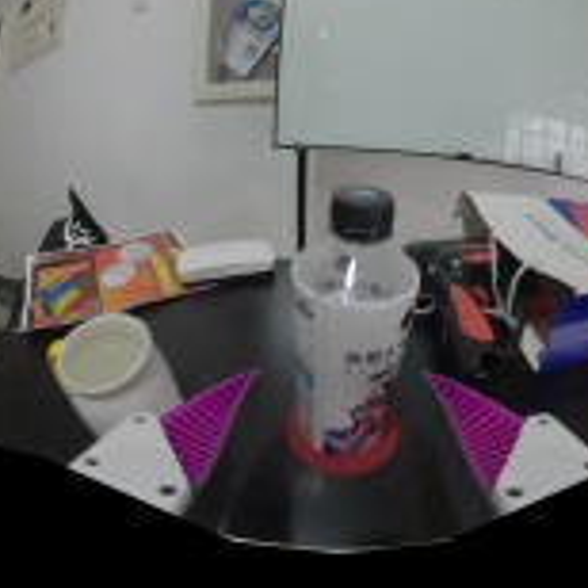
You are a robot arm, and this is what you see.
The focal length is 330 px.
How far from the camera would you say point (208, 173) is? 1153 millimeters
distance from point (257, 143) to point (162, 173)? 404 millimeters
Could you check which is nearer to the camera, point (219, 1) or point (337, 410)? point (337, 410)
